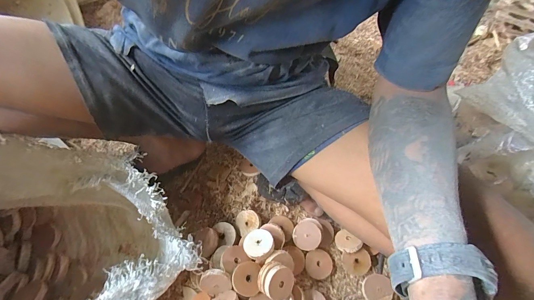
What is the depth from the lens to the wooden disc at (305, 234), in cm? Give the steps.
Opposite edges: (307, 218), (307, 251)
Physical size across the line of sight ≈ 6.1 cm
Apparent size = 251 − 218 = 33 px
Focal length ≈ 280 px
Depth = focal length × physical size ÷ apparent size = 280 × 6.1 ÷ 33 = 51.8 cm
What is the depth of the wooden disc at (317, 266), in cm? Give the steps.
Opposite edges: (319, 248), (319, 280)
Physical size across the line of sight ≈ 5.8 cm
Apparent size = 280 − 248 = 32 px
Depth = focal length × physical size ÷ apparent size = 280 × 5.8 ÷ 32 = 50.8 cm
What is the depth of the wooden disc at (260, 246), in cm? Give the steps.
Opposite edges: (242, 244), (274, 244)
Physical size across the line of sight ≈ 5.4 cm
Apparent size = 274 − 242 = 32 px
Depth = focal length × physical size ÷ apparent size = 280 × 5.4 ÷ 32 = 47.2 cm
